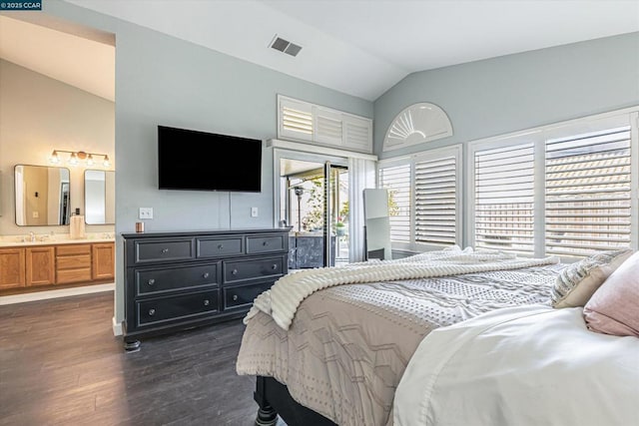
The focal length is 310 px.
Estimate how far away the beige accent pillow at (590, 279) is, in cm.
105.4
